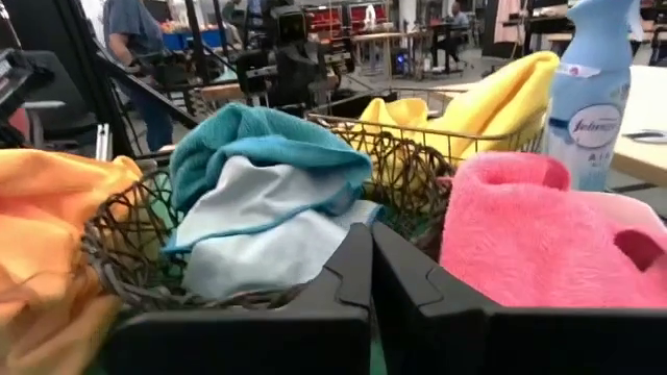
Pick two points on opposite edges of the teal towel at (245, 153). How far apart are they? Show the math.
Physical size ≈ 17.6 cm
Endpoints: (171, 162), (344, 142)
Apparent size = sqrt((344 - 171)^2 + (162 - 142)^2) = 174 px
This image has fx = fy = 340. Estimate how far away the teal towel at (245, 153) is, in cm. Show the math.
Depth = focal length * physical size / apparent size = 340 * 17.6 / 174 = 34.4 cm
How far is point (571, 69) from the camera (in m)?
0.298
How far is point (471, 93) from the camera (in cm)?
40.3
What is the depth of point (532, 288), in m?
0.189
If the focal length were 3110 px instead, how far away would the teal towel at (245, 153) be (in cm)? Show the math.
Depth = focal length * physical size / apparent size = 3110 * 17.6 / 174 = 314.6 cm
